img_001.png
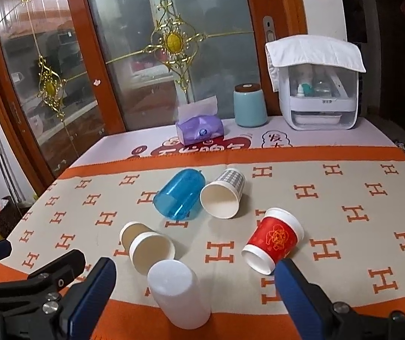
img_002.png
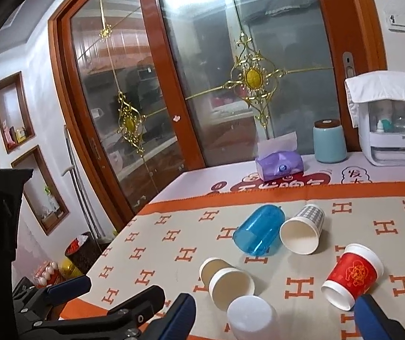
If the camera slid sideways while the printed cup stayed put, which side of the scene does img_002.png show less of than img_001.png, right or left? Right.
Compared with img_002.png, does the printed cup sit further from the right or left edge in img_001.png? Right.
